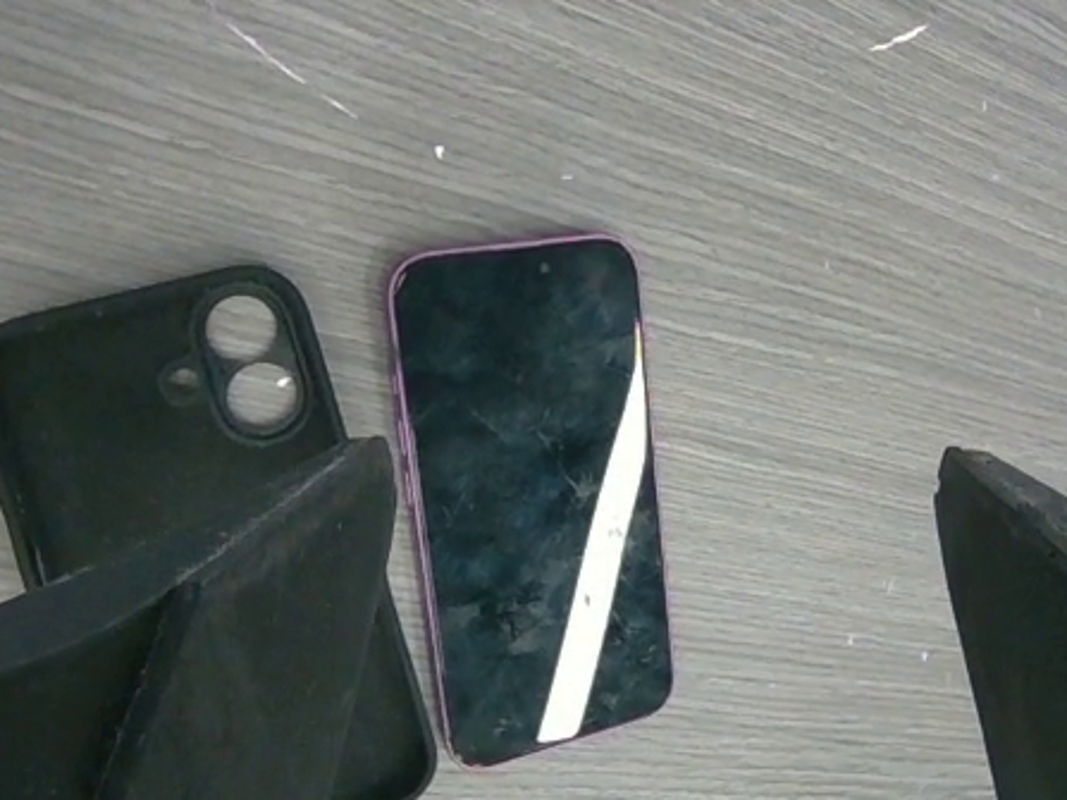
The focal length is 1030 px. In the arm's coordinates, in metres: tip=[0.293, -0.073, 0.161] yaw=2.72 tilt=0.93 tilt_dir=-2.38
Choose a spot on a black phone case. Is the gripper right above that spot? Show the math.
Black phone case: pixel (113, 457)
Spot straight below the gripper: (427, 395)
Gap right in the image ≈ -0.074 m
Gap up in the image ≈ -0.011 m
Image right, in the arm's axes = (cos(yaw), sin(yaw)) = (cos(2.72), sin(2.72)) = (-0.912, 0.409)
Image up, in the arm's axes = (-sin(yaw), cos(yaw)) = (-0.409, -0.912)
Move = gap right × image right + gap up × image up = -0.074 × (-0.912, 0.409) + (-0.011) × (-0.409, -0.912) = (0.072, -0.020) m
Goal = tip + move = (0.293, -0.073) + (0.072, -0.020) = (0.365, -0.093) m
Distance to move = √(0.072² + (-0.020)²) = 0.075 m
Lined up (within 0.02 m)? 0.075 ≥ 0.02, so no
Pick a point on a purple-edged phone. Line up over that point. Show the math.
Purple-edged phone: pixel (514, 314)
Spot straight below the gripper: (427, 395)
Gap right in the image ≈ 0.024 m
Gap up in the image ≈ 0.022 m
Image right, in the arm's axes = (cos(yaw), sin(yaw)) = (cos(2.72), sin(2.72)) = (-0.912, 0.409)
Image up, in the arm's axes = (-sin(yaw), cos(yaw)) = (-0.409, -0.912)
Move = gap right × image right + gap up × image up = 0.024 × (-0.912, 0.409) + 0.022 × (-0.409, -0.912) = (-0.031, -0.010) m
Goal = tip + move = (0.293, -0.073) + (-0.031, -0.010) = (0.262, -0.083) m
Distance to move = √((-0.031)² + (-0.010)²) = 0.033 m
Lined up before moving (within 0.02 m)? 0.033 ≥ 0.02, so no
